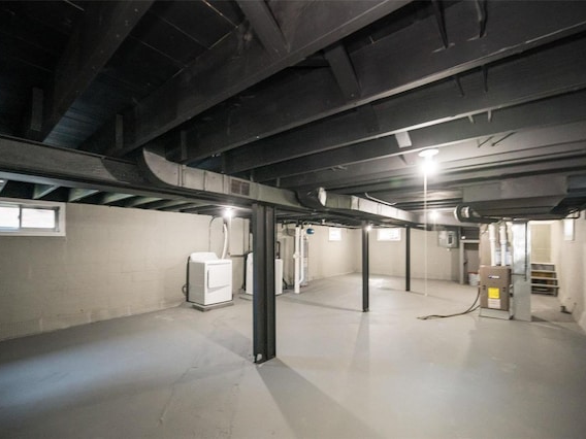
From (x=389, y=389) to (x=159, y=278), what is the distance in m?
4.22

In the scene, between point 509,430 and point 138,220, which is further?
point 138,220

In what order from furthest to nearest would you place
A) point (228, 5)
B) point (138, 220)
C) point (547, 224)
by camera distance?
1. point (547, 224)
2. point (138, 220)
3. point (228, 5)

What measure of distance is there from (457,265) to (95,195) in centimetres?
953

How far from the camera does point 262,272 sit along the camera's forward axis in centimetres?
288

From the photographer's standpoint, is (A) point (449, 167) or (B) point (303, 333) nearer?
(A) point (449, 167)

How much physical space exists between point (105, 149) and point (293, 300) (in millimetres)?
4653

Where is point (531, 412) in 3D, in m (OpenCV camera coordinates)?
(1.79, 1.46, 2.02)

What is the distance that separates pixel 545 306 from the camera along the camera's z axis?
525 centimetres

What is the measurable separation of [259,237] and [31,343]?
3180 millimetres

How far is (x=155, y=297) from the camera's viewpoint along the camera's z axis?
482 cm

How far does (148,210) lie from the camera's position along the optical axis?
4.81 meters

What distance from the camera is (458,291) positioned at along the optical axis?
6857 millimetres

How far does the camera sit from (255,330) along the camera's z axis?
2833 millimetres

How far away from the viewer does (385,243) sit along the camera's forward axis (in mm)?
9693

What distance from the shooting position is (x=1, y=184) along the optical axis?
2629 millimetres

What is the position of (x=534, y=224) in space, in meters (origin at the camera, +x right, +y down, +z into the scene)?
(6.23, 0.12, 6.94)

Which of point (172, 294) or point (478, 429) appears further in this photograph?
point (172, 294)

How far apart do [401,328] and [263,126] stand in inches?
146

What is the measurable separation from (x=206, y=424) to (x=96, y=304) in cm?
334

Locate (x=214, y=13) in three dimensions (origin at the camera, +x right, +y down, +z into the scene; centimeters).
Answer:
(-28, -72, 93)

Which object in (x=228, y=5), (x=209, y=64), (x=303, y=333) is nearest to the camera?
(x=228, y=5)

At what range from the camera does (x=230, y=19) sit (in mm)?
962
